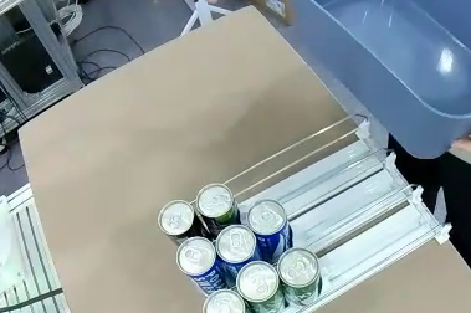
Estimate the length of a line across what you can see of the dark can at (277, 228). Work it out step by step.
Actual span ~ 4.6 cm
Edges: (256, 237), (289, 223)
Apparent span = sqrt((289 - 256)**2 + (237 - 223)**2) = 36 px
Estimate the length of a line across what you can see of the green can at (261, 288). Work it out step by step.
Actual span ~ 4.7 cm
Edges: (244, 297), (279, 280)
Apparent span = sqrt((279 - 244)**2 + (297 - 280)**2) = 39 px
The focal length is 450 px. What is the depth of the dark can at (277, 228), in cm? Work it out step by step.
Distance from the camera = focal length * actual span / apparent span = 450 * 4.6 / 36 = 57.5 cm
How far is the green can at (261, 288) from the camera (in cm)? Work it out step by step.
Distance from the camera = focal length * actual span / apparent span = 450 * 4.7 / 39 = 54.2 cm
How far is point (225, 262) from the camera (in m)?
0.558
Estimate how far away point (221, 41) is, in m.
0.892
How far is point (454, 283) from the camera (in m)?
0.661
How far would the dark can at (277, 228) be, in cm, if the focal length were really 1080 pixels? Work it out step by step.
Distance from the camera = focal length * actual span / apparent span = 1080 * 4.6 / 36 = 138.0 cm
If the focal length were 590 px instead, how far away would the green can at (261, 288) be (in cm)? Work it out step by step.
Distance from the camera = focal length * actual span / apparent span = 590 * 4.7 / 39 = 71.1 cm
